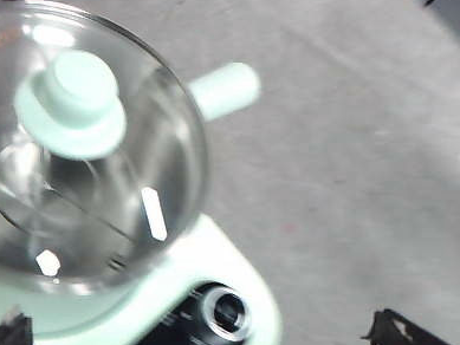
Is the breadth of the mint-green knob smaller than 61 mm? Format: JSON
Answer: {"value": true}
